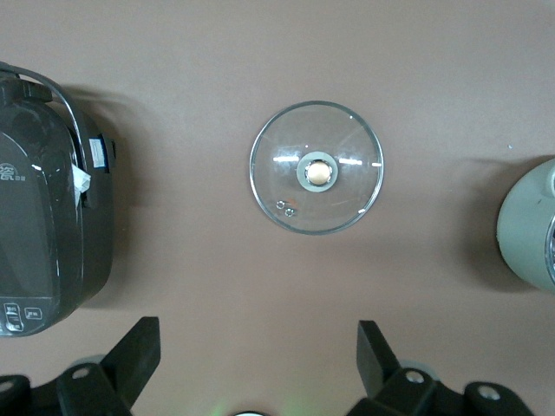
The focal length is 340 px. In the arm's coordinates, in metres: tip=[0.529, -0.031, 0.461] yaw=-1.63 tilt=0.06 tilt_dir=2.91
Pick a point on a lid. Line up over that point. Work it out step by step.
Lid: pixel (316, 167)
Going straight down, the gripper lands at: (277, 208)
Gap right in the image ≈ 0.069 m
Gap up in the image ≈ 0.075 m
Image right, in the arm's axes = (cos(yaw), sin(yaw)) = (cos(-1.63), sin(-1.63)) = (-0.059, -0.998)
Image up, in the arm's axes = (-sin(yaw), cos(yaw)) = (0.998, -0.059)
Move = gap right * image right + gap up * image up = 0.069 * (-0.059, -0.998) + 0.075 * (0.998, -0.059) = (0.071, -0.073) m
Target = tip + move = (0.529, -0.031) + (0.071, -0.073) = (0.600, -0.104) m
Distance to move = sqrt(0.071^2 + (-0.073)^2) = 0.102 m
Lined up before the move (within 0.02 m)? 0.102 >= 0.02, so no
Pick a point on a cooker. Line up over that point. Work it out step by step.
Cooker: pixel (48, 198)
Going straight down, the gripper lands at: (277, 208)
Gap right in the image ≈ -0.292 m
Gap up in the image ≈ 0.043 m
Image right, in the arm's axes = (cos(yaw), sin(yaw)) = (cos(-1.63), sin(-1.63)) = (-0.059, -0.998)
Image up, in the arm's axes = (-sin(yaw), cos(yaw)) = (0.998, -0.059)
Move = gap right * image right + gap up * image up = -0.292 * (-0.059, -0.998) + 0.043 * (0.998, -0.059) = (0.060, 0.289) m
Target = tip + move = (0.529, -0.031) + (0.060, 0.289) = (0.589, 0.258) m
Distance to move = sqrt(0.060^2 + 0.289^2) = 0.295 m
Lined up before the move (within 0.02 m)? 0.295 >= 0.02, so no
